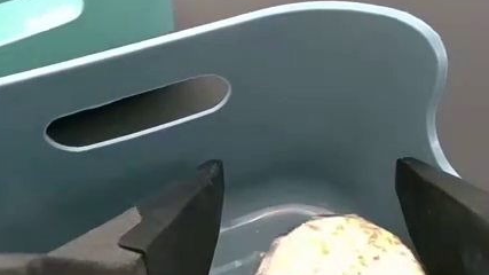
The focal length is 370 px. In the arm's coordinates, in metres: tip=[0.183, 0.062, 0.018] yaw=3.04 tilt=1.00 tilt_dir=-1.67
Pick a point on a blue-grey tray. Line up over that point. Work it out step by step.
Blue-grey tray: pixel (281, 99)
Going straight down, the gripper lands at: (299, 226)
Error right in the picture: about -0.008 m
Error up in the picture: about 0.025 m
Picture right, in the arm's axes = (cos(yaw), sin(yaw)) = (cos(3.04), sin(3.04)) = (-0.995, 0.101)
Picture up, in the arm's axes = (-sin(yaw), cos(yaw)) = (-0.101, -0.995)
Move = error right * picture right + error up * picture up = -0.008 * (-0.995, 0.101) + 0.025 * (-0.101, -0.995) = (0.005, -0.026) m
Goal = tip + move = (0.183, 0.062) + (0.005, -0.026) = (0.188, 0.036) m
Distance to move = sqrt(0.005^2 + (-0.026)^2) = 0.026 m
Already lined up (within 0.02 m)? 0.026 >= 0.02, so no
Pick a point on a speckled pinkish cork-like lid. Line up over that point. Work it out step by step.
Speckled pinkish cork-like lid: pixel (344, 264)
Going straight down, the gripper lands at: (299, 226)
Error right in the picture: about 0.004 m
Error up in the picture: about -0.032 m
Picture right, in the arm's axes = (cos(yaw), sin(yaw)) = (cos(3.04), sin(3.04)) = (-0.995, 0.101)
Picture up, in the arm's axes = (-sin(yaw), cos(yaw)) = (-0.101, -0.995)
Move = error right * picture right + error up * picture up = 0.004 * (-0.995, 0.101) + (-0.032) * (-0.101, -0.995) = (-0.001, 0.032) m
Goal = tip + move = (0.183, 0.062) + (-0.001, 0.032) = (0.182, 0.094) m
Distance to move = sqrt((-0.001)^2 + 0.032^2) = 0.032 m
Already lined up (within 0.02 m)? 0.032 >= 0.02, so no
